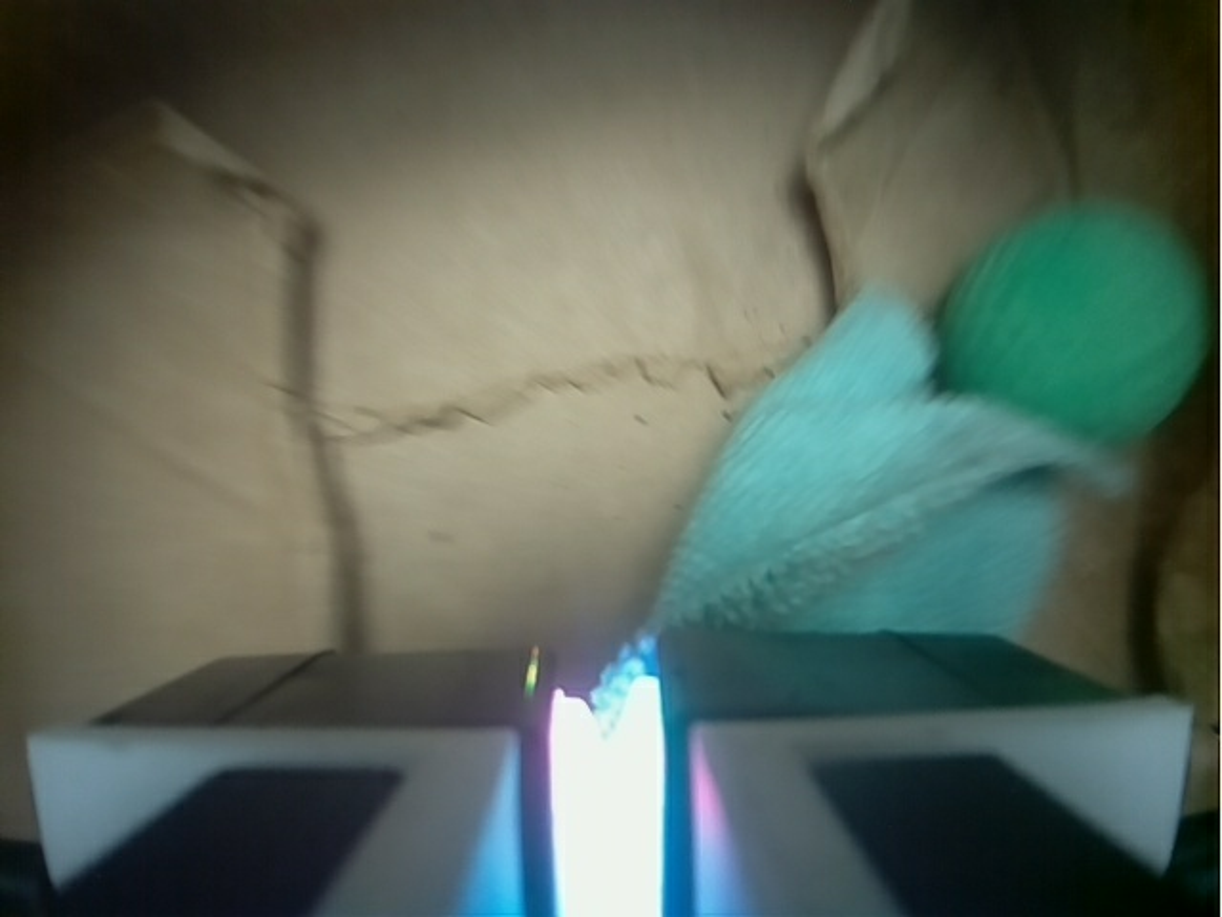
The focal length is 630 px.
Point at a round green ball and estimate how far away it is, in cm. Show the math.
Pixel: (1075, 323)
Edges: (967, 271), (1203, 356)
Apparent size = √((1203 - 967)² + (356 - 271)²) = 251 px
Physical size ≈ 3.9 cm
Distance from the camera = focal length × physical size / apparent size = 630 × 3.9 / 251 = 9.8 cm
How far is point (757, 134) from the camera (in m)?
0.12
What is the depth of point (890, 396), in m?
0.11
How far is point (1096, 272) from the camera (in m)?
0.09
